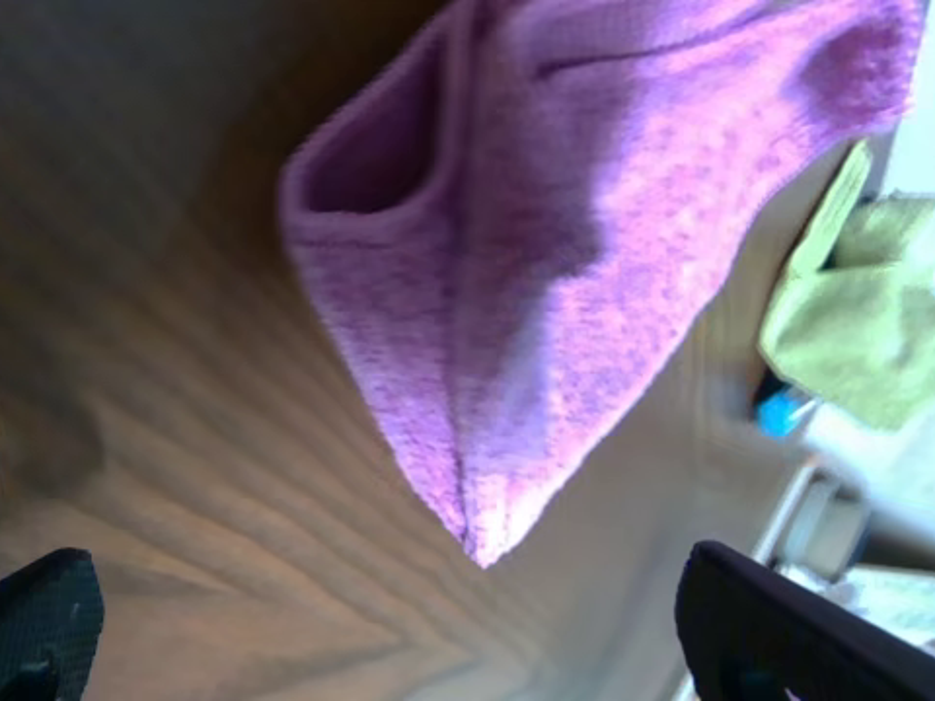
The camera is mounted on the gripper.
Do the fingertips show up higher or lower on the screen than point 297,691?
higher
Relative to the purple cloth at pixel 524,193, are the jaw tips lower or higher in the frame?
lower
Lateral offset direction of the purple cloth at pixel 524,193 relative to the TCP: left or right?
right
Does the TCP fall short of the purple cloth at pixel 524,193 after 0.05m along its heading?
no
